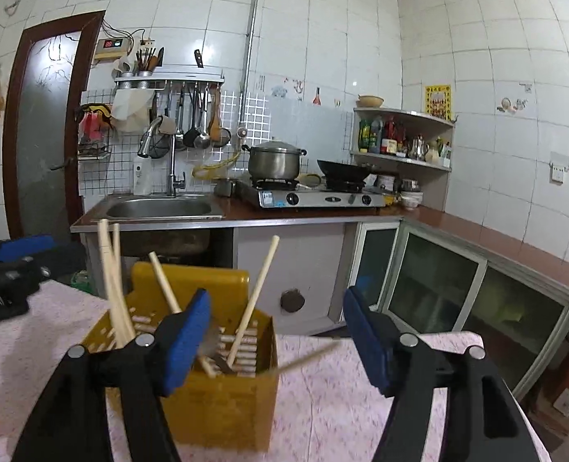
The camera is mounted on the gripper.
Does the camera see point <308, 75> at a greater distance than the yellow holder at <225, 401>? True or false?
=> True.
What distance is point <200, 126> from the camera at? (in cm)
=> 117.1 cm.
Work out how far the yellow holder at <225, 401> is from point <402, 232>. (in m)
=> 1.342 m.
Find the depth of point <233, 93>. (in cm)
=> 127.5 cm.
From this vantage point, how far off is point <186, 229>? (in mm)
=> 897 mm.
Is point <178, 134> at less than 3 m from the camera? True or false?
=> True.
